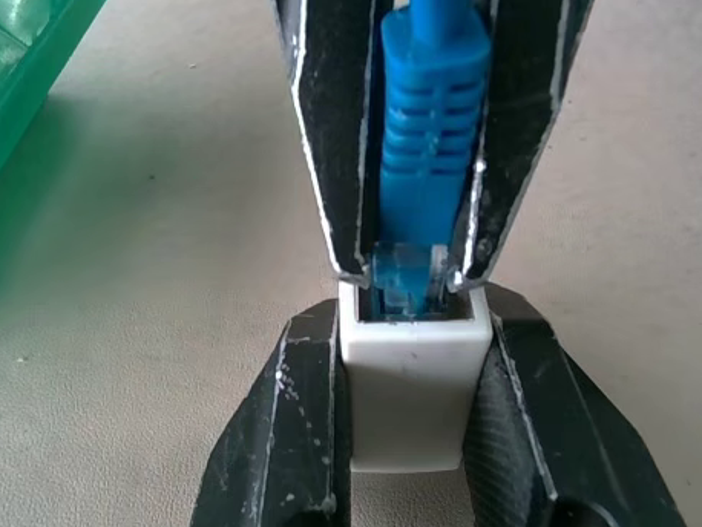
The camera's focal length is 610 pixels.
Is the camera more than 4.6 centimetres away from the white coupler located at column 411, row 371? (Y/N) Y
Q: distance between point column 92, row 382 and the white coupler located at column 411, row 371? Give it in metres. 0.063 metres
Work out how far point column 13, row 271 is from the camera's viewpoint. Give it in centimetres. 12.5 centimetres
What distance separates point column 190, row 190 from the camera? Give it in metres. 0.139 metres
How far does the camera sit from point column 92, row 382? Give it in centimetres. 10.6 centimetres
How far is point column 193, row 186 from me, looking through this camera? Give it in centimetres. 13.9 centimetres
